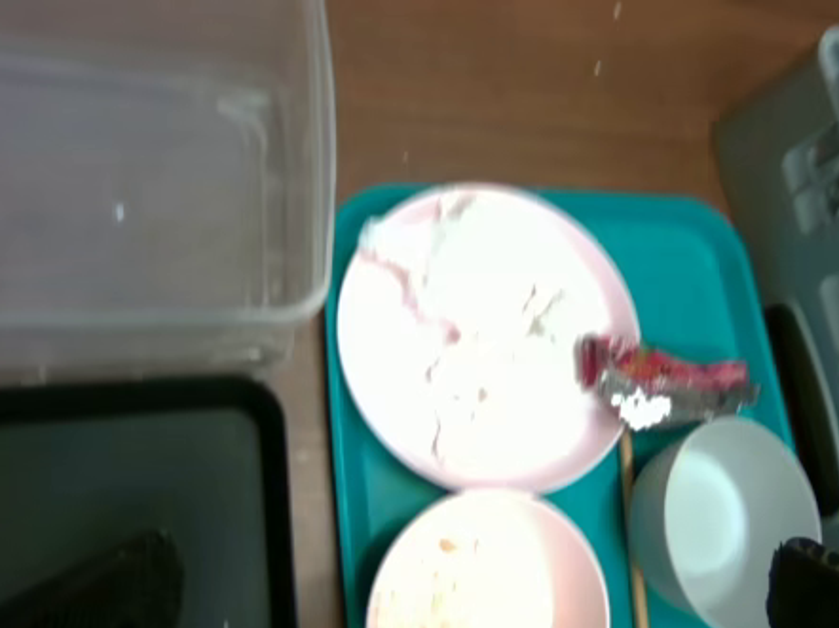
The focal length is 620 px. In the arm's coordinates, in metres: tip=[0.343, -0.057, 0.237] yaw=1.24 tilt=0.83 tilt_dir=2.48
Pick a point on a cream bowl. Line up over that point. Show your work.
Cream bowl: at (486, 589)
Spot straight below the gripper: (313, 548)
Offset right in the picture ≈ 0.087 m
Offset up in the picture ≈ -0.019 m
Picture right, in the arm's axes = (cos(yaw), sin(yaw)) = (cos(1.24), sin(1.24)) = (0.325, 0.946)
Picture up, in the arm's axes = (-sin(yaw), cos(yaw)) = (-0.946, 0.325)
Move = offset right × picture right + offset up × picture up = 0.087 × (0.325, 0.946) + (-0.019) × (-0.946, 0.325) = (0.046, 0.076) m
New position = tip + move = (0.343, -0.057) + (0.046, 0.076) = (0.389, 0.019) m
Distance to move = √(0.046² + 0.076²) = 0.089 m
Lined up before moving (within 0.02 m)? 0.089 ≥ 0.02, so no
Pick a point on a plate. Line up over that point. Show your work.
Plate: at (477, 332)
Spot straight below the gripper: (313, 548)
Offset right in the picture ≈ 0.083 m
Offset up in the picture ≈ 0.123 m
Picture right, in the arm's axes = (cos(yaw), sin(yaw)) = (cos(1.24), sin(1.24)) = (0.325, 0.946)
Picture up, in the arm's axes = (-sin(yaw), cos(yaw)) = (-0.946, 0.325)
Move = offset right × picture right + offset up × picture up = 0.083 × (0.325, 0.946) + 0.123 × (-0.946, 0.325) = (-0.089, 0.118) m
New position = tip + move = (0.343, -0.057) + (-0.089, 0.118) = (0.254, 0.061) m
Distance to move = √((-0.089)² + 0.118²) = 0.148 m
Lined up before moving (within 0.02 m)? 0.148 ≥ 0.02, so no
